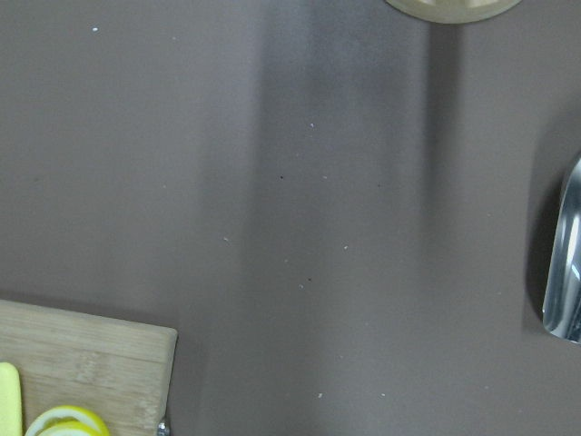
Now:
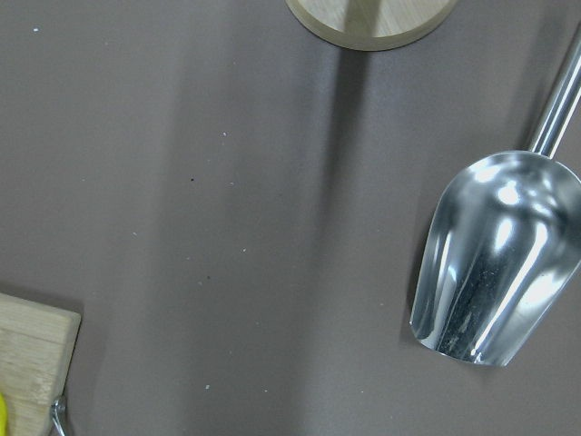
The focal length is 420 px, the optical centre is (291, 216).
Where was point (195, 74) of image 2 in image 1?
[274, 63]
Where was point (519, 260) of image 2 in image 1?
out of view
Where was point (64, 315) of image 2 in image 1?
[161, 332]
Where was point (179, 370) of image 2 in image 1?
[288, 380]
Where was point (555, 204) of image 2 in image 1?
out of view
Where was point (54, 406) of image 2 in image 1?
[161, 429]
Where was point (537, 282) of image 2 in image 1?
out of view
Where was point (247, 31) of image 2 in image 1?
[325, 12]
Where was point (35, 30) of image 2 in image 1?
[95, 29]
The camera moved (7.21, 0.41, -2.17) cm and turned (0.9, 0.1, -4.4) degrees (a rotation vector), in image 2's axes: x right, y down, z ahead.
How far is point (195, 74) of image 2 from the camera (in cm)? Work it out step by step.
In image 1: (274, 63)
Lens distortion: small
Without the rotation = (274, 63) rotated by (-0.9, -0.1, 4.4) degrees = (285, 70)
Disparity in x = 285 − 195 = 90 px
Pixels from centre = 285 − 291 = -6 px
Depth = (focal length × move right − pixels from centre × move ahead) ÷ disparity = (420 × 7.21 − (-6) × (-2.17)) ÷ 90 = (3028.2 − 13.02) ÷ 90 = 3015.18 ÷ 90 = 33.5 cm
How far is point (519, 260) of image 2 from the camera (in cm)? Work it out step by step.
In image 1: out of view, so can't triangulate
Depth ≈ 28.2 cm
